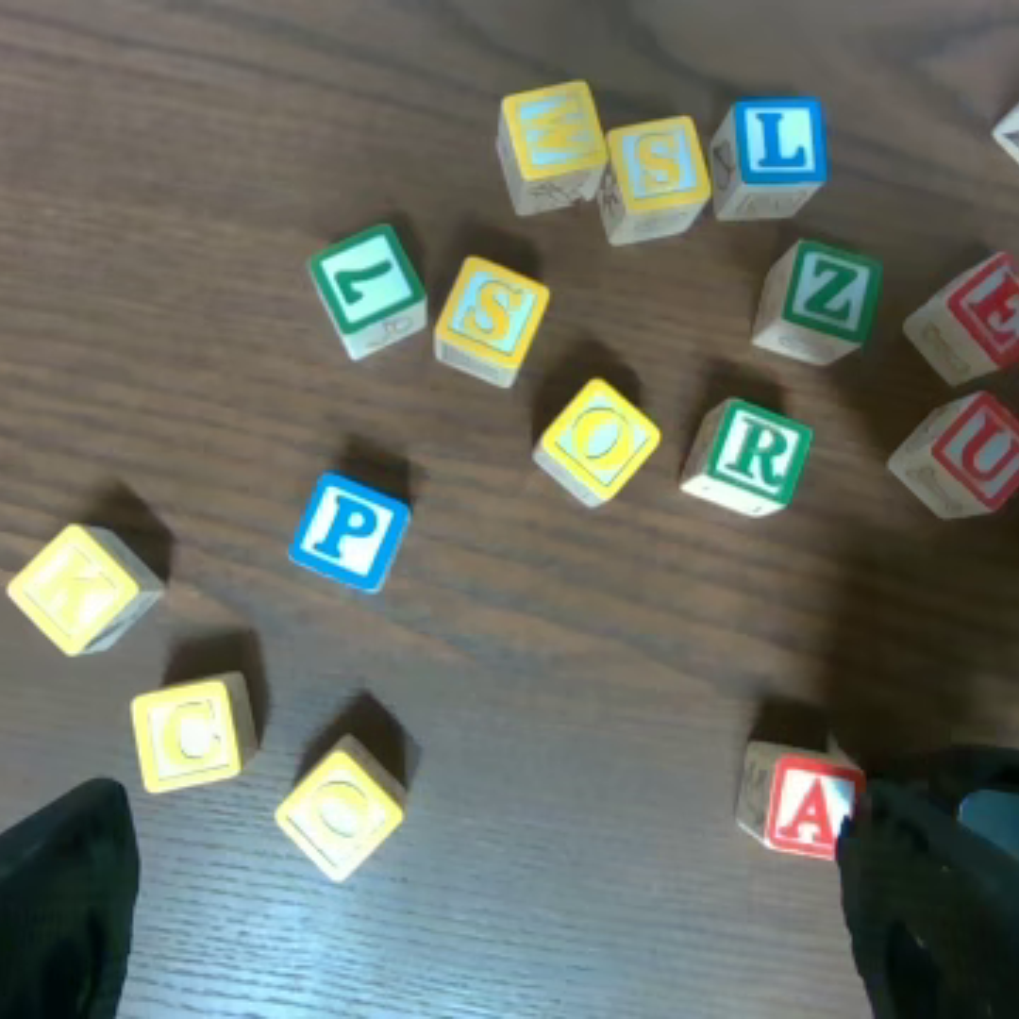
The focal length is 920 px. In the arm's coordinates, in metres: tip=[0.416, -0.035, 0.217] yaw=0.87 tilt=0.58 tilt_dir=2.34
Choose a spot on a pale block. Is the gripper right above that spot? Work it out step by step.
Pale block: at (969, 454)
Going straight down, the gripper lands at: (432, 685)
Offset right in the image ≈ 0.176 m
Offset up in the image ≈ 0.079 m
Image right, in the arm's axes = (cos(yaw), sin(yaw)) = (cos(0.87), sin(0.87)) = (0.645, 0.764)
Image up, in the arm's axes = (-sin(yaw), cos(yaw)) = (-0.764, 0.645)
Move = offset right * image right + offset up * image up = 0.176 * (0.645, 0.764) + 0.079 * (-0.764, 0.645) = (0.053, 0.185) m
Target = tip + move = (0.416, -0.035) + (0.053, 0.185) = (0.469, 0.150) m
Length of the move = sqrt(0.053^2 + 0.185^2) = 0.192 m
Lined up (within 0.02 m)? 0.192 >= 0.02, so no
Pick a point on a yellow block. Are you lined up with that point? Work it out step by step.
Yellow block: at (341, 816)
Going straight down, the gripper lands at: (432, 685)
Offset right in the image ≈ -0.028 m
Offset up in the image ≈ -0.038 m
Image right, in the arm's axes = (cos(yaw), sin(yaw)) = (cos(0.87), sin(0.87)) = (0.645, 0.764)
Image up, in the arm's axes = (-sin(yaw), cos(yaw)) = (-0.764, 0.645)
Move = offset right * image right + offset up * image up = -0.028 * (0.645, 0.764) + (-0.038) * (-0.764, 0.645) = (0.011, -0.046) m
Target = tip + move = (0.416, -0.035) + (0.011, -0.046) = (0.427, -0.081) m
Length of the move = sqrt(0.011^2 + (-0.046)^2) = 0.047 m
Lined up (within 0.02 m)? 0.047 >= 0.02, so no
